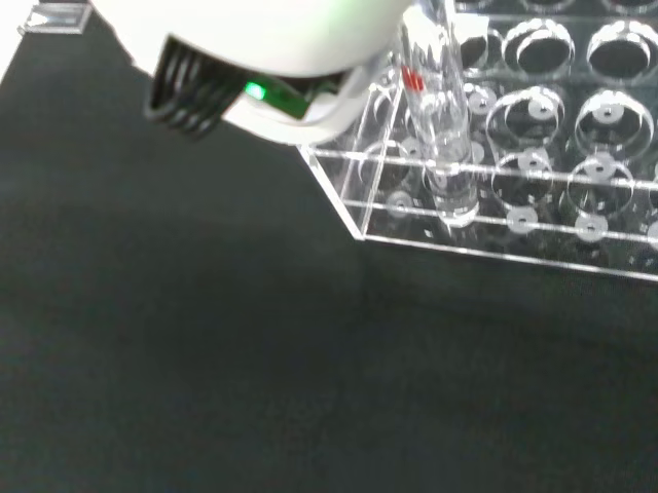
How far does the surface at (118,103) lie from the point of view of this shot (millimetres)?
It's roughly 325 millimetres from the lens.
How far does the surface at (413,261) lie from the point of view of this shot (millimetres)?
It's roughly 250 millimetres from the lens.
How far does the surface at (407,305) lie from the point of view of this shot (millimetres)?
It's roughly 244 millimetres from the lens.
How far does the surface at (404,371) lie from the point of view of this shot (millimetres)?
It's roughly 235 millimetres from the lens.
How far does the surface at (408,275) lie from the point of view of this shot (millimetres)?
It's roughly 248 millimetres from the lens.
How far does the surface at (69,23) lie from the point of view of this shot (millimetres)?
It's roughly 358 millimetres from the lens.
